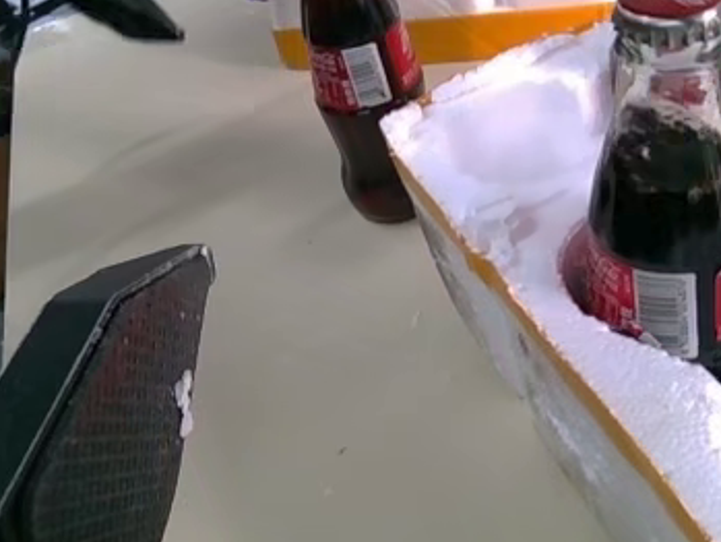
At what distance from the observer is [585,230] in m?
0.256

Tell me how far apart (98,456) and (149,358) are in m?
0.013

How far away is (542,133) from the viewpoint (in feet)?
1.048

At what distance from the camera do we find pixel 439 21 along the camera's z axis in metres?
0.511

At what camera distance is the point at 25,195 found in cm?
56.2

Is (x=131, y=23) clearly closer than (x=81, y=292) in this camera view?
No

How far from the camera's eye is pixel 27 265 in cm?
49.4

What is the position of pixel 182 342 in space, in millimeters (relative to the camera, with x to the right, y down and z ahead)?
(-19, 8, 90)

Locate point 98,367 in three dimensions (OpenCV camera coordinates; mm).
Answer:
(-22, 8, 69)

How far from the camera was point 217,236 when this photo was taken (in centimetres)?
46.4

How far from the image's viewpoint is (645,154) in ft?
0.683

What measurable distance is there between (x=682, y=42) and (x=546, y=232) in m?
0.092

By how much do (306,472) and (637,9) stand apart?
0.729 ft

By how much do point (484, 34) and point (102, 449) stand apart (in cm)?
48.0

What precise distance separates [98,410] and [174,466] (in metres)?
0.020

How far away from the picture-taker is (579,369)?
223 millimetres

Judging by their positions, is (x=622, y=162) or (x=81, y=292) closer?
(x=81, y=292)

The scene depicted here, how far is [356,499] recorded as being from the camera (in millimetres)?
320

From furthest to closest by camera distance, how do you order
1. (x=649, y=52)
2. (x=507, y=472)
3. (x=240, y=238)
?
(x=240, y=238), (x=507, y=472), (x=649, y=52)

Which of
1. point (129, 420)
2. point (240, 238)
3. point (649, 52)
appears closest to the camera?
point (129, 420)

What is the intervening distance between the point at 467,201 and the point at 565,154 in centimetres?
5.3

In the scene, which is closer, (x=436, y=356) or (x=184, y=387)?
(x=184, y=387)

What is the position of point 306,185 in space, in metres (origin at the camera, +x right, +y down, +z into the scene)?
(-0.031, -0.051, 0.481)
